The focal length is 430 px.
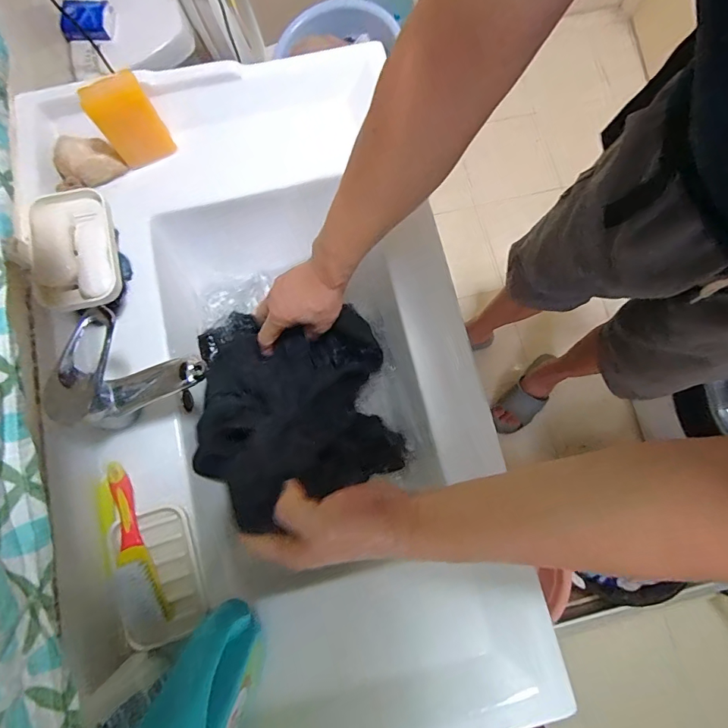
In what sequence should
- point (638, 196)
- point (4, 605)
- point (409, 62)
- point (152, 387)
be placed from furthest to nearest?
point (638, 196)
point (152, 387)
point (409, 62)
point (4, 605)

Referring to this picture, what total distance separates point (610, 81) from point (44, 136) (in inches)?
59.82

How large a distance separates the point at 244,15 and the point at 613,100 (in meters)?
1.142

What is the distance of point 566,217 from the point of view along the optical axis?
73.1cm

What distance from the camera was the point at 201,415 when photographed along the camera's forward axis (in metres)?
0.523

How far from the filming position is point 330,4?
1.067 m

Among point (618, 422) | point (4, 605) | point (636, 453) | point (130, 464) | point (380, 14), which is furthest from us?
point (618, 422)

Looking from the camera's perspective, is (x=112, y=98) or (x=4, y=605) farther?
(x=112, y=98)

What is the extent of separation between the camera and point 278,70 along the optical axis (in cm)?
56.9

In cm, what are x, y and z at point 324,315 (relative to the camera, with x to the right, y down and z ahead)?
(-4.9, -5.9, 53.0)

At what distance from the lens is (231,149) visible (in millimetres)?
582

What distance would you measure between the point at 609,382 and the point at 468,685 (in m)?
0.784

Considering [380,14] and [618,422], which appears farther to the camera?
[618,422]

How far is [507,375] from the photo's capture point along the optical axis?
1365mm

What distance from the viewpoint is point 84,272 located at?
46.3 cm

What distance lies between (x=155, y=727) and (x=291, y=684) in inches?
6.91

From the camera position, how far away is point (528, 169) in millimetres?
1460

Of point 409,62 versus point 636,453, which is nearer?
point 636,453

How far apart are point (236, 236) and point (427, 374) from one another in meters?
0.327

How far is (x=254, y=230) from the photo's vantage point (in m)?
0.594

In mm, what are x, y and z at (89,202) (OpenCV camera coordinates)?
(-314, -185, 495)

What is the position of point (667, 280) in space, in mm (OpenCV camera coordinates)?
(392, -108, 557)

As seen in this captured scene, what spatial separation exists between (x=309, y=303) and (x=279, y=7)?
48.18 inches
